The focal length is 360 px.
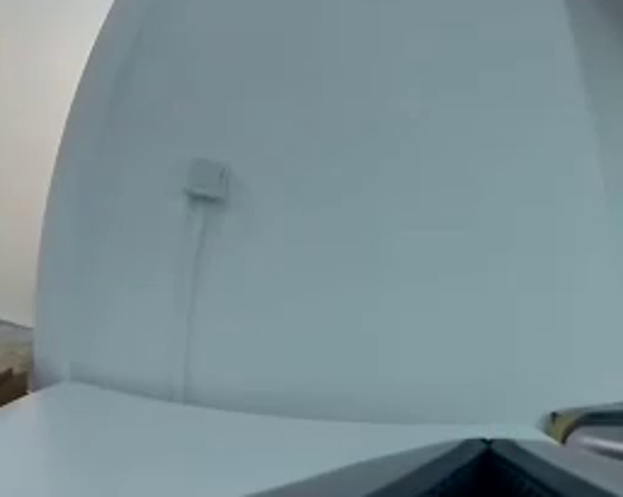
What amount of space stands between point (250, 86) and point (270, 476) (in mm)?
805

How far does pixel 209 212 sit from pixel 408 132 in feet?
1.675

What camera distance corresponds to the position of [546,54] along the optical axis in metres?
0.914

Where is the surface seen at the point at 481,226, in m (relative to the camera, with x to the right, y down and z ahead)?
(0.447, -0.063, 0.913)

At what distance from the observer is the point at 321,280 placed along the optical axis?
0.896m

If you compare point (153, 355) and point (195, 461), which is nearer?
point (195, 461)

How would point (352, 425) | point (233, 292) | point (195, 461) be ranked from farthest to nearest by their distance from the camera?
point (233, 292) > point (352, 425) > point (195, 461)

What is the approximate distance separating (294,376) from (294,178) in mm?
467

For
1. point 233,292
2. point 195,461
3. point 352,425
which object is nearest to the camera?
point 195,461

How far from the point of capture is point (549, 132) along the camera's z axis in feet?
3.021

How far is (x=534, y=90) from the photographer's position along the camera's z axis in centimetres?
91.6

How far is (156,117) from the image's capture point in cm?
87.0

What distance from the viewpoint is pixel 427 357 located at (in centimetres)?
90.9

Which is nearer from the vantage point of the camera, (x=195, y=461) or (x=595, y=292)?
(x=195, y=461)

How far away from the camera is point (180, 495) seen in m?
0.519

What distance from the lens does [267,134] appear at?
88.5cm

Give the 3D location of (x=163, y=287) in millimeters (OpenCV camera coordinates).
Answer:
(-335, 83, 879)

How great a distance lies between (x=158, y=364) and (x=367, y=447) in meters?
0.506

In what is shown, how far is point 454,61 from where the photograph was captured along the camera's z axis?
902mm

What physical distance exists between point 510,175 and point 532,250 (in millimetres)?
237

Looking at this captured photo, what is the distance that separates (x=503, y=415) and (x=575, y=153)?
34.80 inches

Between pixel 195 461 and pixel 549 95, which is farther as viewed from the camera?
pixel 549 95

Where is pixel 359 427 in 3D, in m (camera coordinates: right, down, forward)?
(0.085, 0.399, 0.780)
